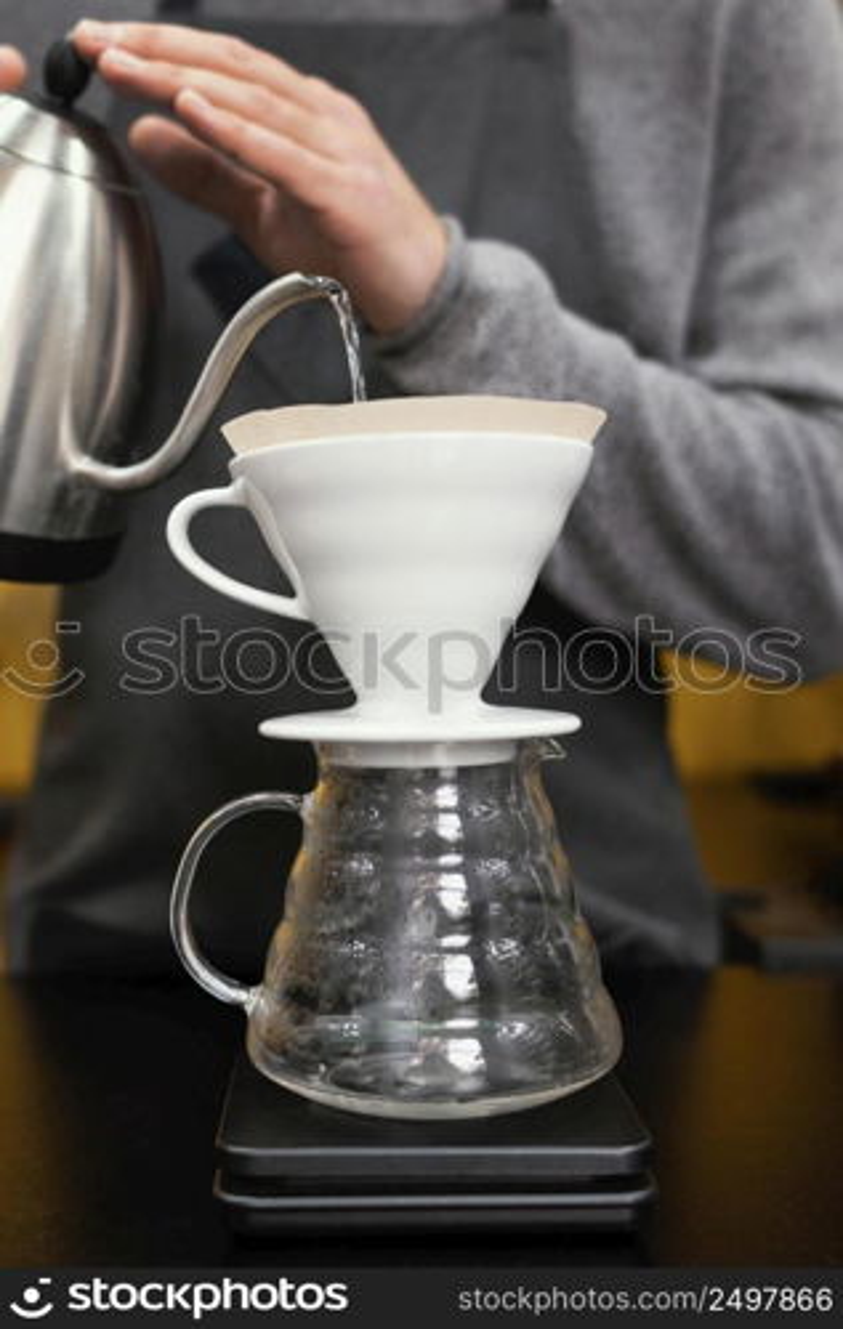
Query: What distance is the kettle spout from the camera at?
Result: The kettle spout has a depth from the camera of 74.7 cm.
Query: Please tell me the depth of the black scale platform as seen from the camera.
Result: In camera coordinates, the black scale platform has a depth of 65.2 cm.
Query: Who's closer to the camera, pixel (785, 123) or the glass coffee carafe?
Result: Of pixel (785, 123) and the glass coffee carafe, the lower depth value goes to the glass coffee carafe.
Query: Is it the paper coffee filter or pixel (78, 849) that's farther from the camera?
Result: Out of the paper coffee filter and pixel (78, 849), the one further from the camera is pixel (78, 849).
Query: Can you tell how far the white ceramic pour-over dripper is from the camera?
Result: Measured from the camera, the white ceramic pour-over dripper is 67.1 cm away.
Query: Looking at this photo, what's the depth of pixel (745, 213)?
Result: Pixel (745, 213) lies at roughly 106.1 cm from the camera.
